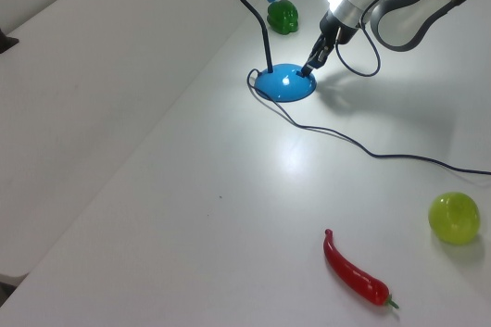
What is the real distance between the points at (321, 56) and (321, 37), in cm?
5.9
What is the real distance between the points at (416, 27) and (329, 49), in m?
0.236
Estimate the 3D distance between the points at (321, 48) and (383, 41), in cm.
18.5
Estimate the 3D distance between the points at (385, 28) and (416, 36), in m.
0.055
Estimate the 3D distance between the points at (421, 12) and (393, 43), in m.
0.074
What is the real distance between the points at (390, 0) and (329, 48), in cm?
21.1
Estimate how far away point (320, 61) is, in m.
1.160
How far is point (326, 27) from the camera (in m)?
1.141
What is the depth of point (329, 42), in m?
1.152
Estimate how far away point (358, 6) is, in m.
1.084
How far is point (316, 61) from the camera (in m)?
1.161
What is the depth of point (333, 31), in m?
1.135
